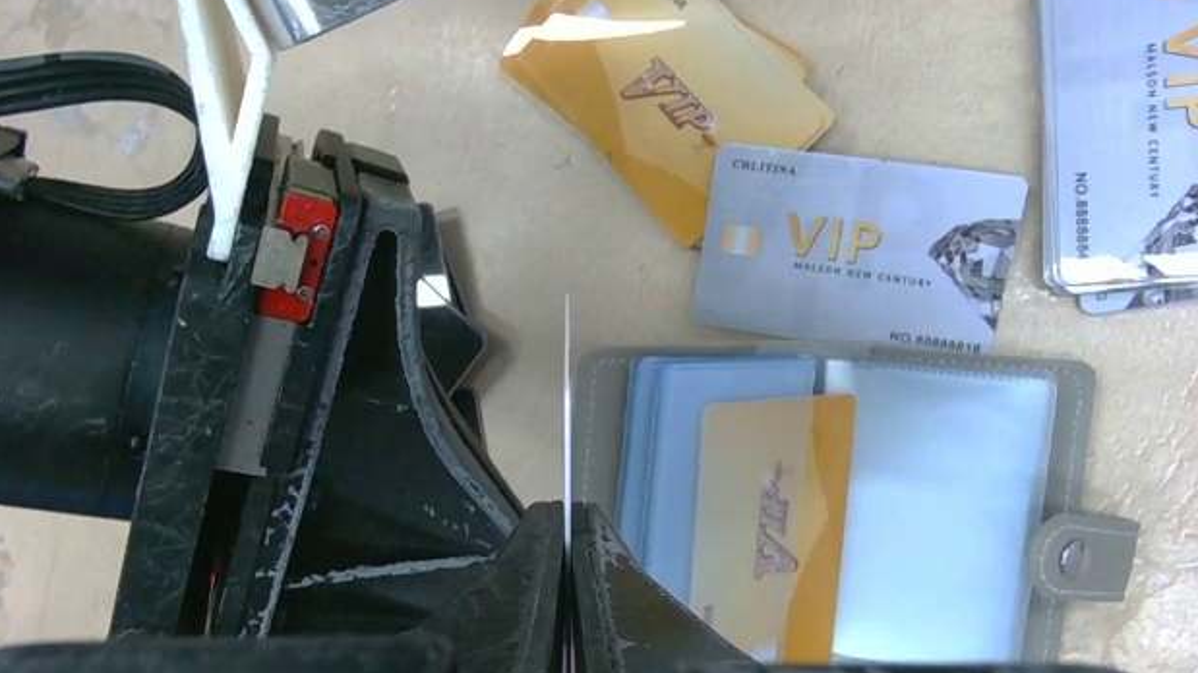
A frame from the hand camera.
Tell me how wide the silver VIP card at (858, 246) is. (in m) That'd be about 0.052 m.
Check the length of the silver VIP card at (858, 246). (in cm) 8.6 cm or so.
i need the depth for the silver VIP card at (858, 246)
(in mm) Somewhere near 243 mm.
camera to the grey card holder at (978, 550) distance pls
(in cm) Its depth is about 24.3 cm.
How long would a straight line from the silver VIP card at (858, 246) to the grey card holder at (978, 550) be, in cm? It comes to 9.5 cm.
